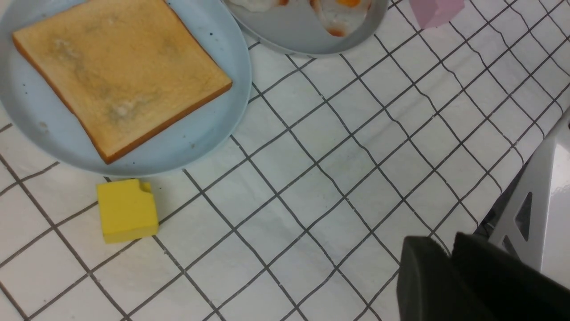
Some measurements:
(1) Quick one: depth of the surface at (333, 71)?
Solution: Approx. 16.0 in.
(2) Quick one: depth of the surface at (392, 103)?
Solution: Approx. 16.4 in.
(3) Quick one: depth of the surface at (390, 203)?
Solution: Approx. 15.0 in.
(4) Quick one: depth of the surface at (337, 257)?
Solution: Approx. 13.8 in.
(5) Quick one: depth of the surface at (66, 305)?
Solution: Approx. 11.0 in.
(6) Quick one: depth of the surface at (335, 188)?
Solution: Approx. 14.6 in.
